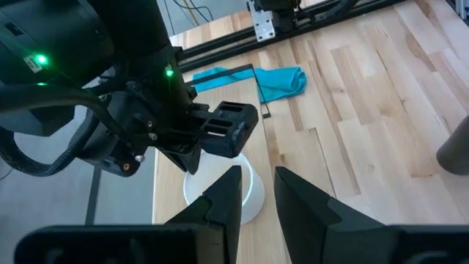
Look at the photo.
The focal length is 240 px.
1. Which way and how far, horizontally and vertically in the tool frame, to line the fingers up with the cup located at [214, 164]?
0.039m to the left, 0.085m down
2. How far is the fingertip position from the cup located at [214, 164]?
about 0.200m
